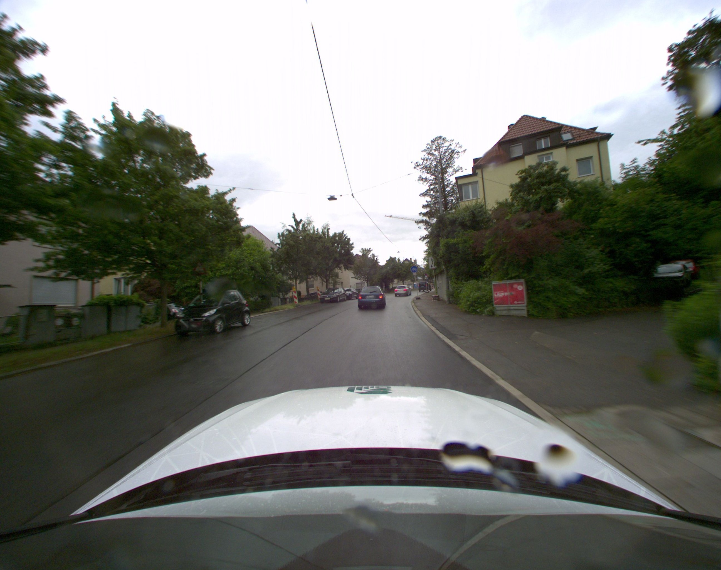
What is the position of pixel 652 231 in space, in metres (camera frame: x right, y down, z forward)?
(12.00, -2.16, 11.28)

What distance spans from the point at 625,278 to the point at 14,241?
849 inches

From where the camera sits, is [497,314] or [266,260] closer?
[497,314]

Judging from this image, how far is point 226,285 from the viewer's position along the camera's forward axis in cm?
2033

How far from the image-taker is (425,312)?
41.8 feet

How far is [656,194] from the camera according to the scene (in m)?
10.7

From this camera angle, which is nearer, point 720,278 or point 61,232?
point 720,278

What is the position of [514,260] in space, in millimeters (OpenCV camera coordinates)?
(5592, -838, 10114)

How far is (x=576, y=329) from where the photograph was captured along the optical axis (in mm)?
7396

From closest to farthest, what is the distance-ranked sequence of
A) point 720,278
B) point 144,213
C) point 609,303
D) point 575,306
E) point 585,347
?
point 720,278
point 585,347
point 144,213
point 575,306
point 609,303

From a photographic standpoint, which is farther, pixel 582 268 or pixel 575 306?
pixel 582 268

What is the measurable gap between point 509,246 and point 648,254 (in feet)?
30.1

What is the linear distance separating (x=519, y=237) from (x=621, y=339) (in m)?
4.28

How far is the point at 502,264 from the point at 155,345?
39.9 ft

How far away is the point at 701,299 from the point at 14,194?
43.1 ft

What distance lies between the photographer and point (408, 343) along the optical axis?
6.99m

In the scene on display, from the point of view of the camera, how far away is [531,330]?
24.4 feet

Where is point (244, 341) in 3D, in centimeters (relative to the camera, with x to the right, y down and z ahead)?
(-344, 163, 769)

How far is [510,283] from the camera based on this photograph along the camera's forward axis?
10.3 metres

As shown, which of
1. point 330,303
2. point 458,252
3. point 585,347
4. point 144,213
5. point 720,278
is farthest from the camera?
point 330,303

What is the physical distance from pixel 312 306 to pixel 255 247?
23.6 ft

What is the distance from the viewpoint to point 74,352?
22.6ft

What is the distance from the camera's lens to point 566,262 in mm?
11790
